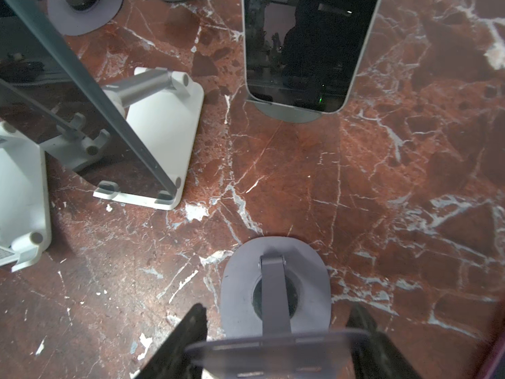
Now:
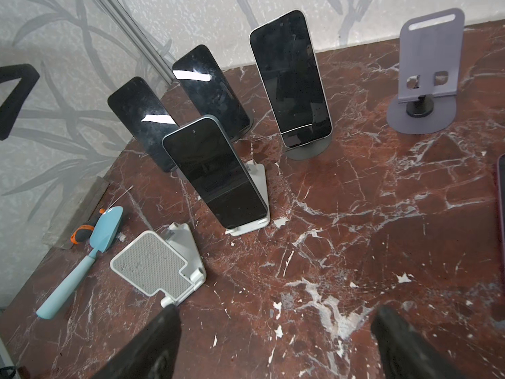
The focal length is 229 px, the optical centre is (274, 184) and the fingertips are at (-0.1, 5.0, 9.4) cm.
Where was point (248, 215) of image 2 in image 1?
[140, 183]
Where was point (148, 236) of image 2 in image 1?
out of view
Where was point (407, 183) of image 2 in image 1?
[399, 254]
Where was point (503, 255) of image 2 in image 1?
out of view
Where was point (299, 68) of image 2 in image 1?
out of view
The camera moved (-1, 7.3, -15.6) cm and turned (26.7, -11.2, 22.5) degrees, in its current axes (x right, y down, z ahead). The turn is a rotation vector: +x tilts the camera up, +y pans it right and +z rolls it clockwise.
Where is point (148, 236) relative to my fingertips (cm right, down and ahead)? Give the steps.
In image 1: out of view, so can't triangulate
Depth by eye: about 27.9 cm
Right of the camera: about -15.3 cm
Down from the camera: about 5.9 cm
Offset = (right, down, depth) - fingertips = (-15.3, 5.9, 27.9) - (-0.1, 5.0, 9.4) = (-15.2, 0.9, 18.5) cm
Between the fingers? no
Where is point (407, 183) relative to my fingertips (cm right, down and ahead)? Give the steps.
In image 1: (399, 254)
Lens distortion: small
Corrected for the turn = (399, 254) rotated by (-26.7, 11.2, -22.5) degrees = (565, 327)
Parallax in x = 565 - 407 = 158 px
Pixels from centre = 565 - 274 = 291 px
Depth = (focal length * move right - pixels from centre * move ahead) / parallax = (229 * (-1) - 291 * (-15.6)) / 158 = (-229 - (-4539.6)) / 158 = 4310.6 / 158 = 27.3 cm
Right of the camera = (x - centre x) * depth / focal length = (407 - 274) * 27.3 / 229 = 15.9 cm
Down from the camera = (y - centre y) * depth / focal length = (183 - 184) * 27.3 / 229 = -0.1 cm
Offset = (right, down, depth) - fingertips = (15.9, -0.1, 27.3) - (-0.1, 5.0, 9.4) = (16.0, -5.1, 17.9) cm
Between the fingers? no
